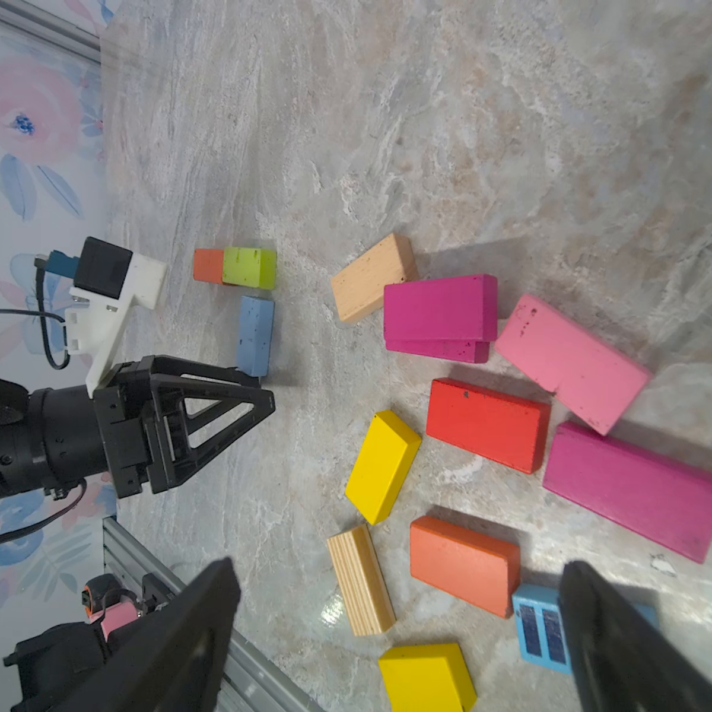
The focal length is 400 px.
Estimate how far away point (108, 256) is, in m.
0.250
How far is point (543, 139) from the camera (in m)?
0.191
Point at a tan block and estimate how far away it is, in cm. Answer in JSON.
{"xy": [384, 265], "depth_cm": 23.9}
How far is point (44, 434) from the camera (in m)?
0.240
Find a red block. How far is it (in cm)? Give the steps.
Pixel: (491, 423)
Endpoints: (429, 410), (545, 441)
Size in pixels = sqrt((545 - 429)**2 + (441 - 410)**2) = 120 px
Real size ~ 6.2 cm
Distance from the camera = focal length * real size / size in pixels = 400 * 6.2 / 120 = 20.7 cm
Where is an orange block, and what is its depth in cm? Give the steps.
Pixel: (471, 565)
Endpoints: (410, 548), (519, 584)
Size in pixels = sqrt((519 - 410)**2 + (584 - 548)**2) = 115 px
Real size ~ 6.3 cm
Distance from the camera = focal length * real size / size in pixels = 400 * 6.3 / 115 = 21.9 cm
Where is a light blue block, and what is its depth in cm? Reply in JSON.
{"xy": [254, 347], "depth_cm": 33.1}
